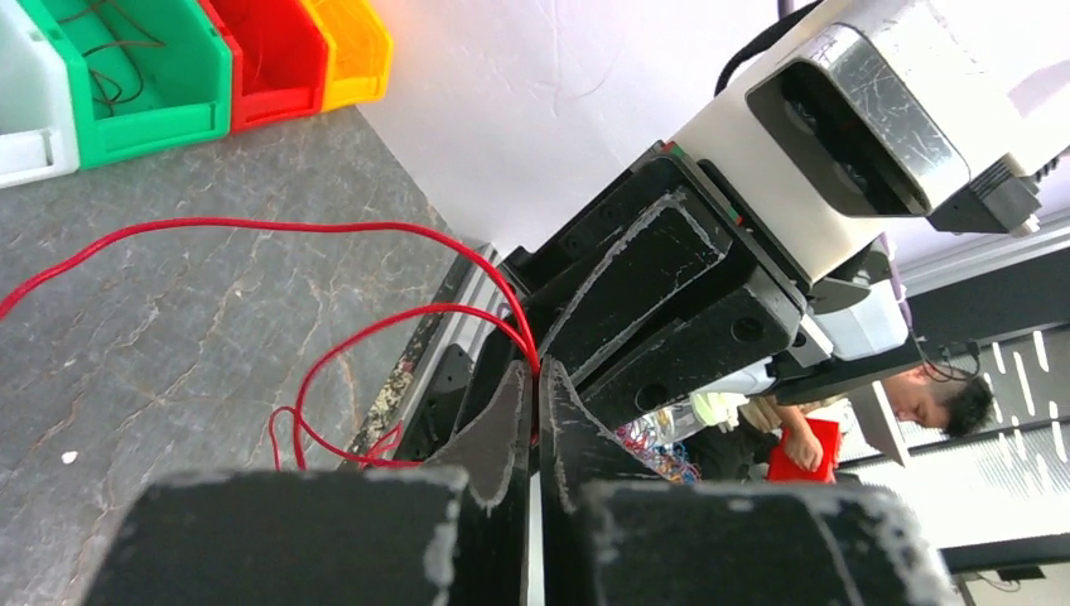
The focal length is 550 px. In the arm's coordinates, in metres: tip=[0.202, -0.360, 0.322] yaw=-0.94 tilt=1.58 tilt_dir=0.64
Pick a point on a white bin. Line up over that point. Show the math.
White bin: pixel (38, 139)
Going straight down, the gripper lands at: (535, 374)
Offset right in the image ≈ -0.132 m
Offset up in the image ≈ 0.193 m
Image right, in the arm's axes = (cos(yaw), sin(yaw)) = (cos(-0.94), sin(-0.94)) = (0.590, -0.808)
Image up, in the arm's axes = (-sin(yaw), cos(yaw)) = (0.808, 0.590)
Move = offset right × image right + offset up × image up = -0.132 × (0.590, -0.808) + 0.193 × (0.808, 0.590) = (0.078, 0.221) m
Target = tip + move = (0.202, -0.360) + (0.078, 0.221) = (0.280, -0.139) m
Length of the move = √(0.078² + 0.221²) = 0.234 m
Lined up before moving (within 0.02 m)? 0.234 ≥ 0.02, so no
